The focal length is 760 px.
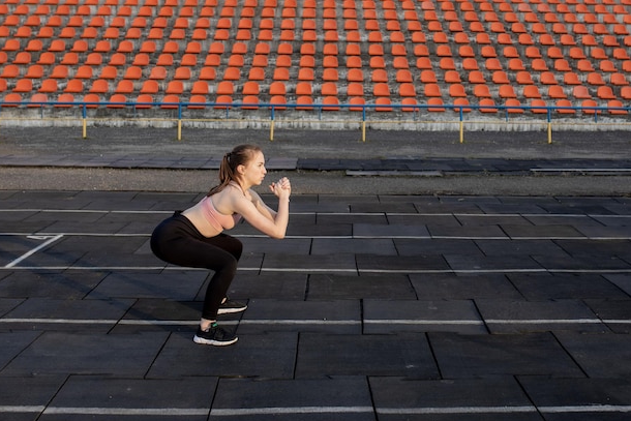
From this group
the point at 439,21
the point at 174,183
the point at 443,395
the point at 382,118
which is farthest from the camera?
the point at 439,21

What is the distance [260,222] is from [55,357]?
1.80 meters

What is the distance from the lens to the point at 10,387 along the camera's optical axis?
5.01 meters

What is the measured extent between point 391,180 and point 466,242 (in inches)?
217

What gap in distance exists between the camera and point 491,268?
8440mm

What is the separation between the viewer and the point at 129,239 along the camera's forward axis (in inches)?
387

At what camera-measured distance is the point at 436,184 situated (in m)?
14.7

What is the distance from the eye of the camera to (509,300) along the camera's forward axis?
23.6 feet

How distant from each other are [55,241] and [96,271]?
5.72ft

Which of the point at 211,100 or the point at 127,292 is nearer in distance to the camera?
the point at 127,292

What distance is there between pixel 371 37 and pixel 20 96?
1368cm

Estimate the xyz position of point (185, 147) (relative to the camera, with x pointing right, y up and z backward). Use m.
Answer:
(-3.42, 1.66, -20.06)

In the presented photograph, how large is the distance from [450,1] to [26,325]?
30984 millimetres

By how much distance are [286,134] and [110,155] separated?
6860 mm

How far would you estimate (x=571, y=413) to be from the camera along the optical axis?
4.68m

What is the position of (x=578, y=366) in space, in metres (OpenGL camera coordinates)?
(1.90, -1.12, -5.49)

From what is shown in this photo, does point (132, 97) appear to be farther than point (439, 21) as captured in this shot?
No

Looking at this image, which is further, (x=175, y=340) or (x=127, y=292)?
(x=127, y=292)

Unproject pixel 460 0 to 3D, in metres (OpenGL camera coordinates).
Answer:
(6.55, 9.46, -34.32)

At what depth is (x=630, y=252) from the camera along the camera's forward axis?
929cm

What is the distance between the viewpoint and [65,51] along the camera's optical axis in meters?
30.1

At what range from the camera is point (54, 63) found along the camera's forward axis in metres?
29.3

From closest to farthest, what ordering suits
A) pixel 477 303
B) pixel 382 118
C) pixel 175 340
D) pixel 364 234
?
pixel 175 340 < pixel 477 303 < pixel 364 234 < pixel 382 118
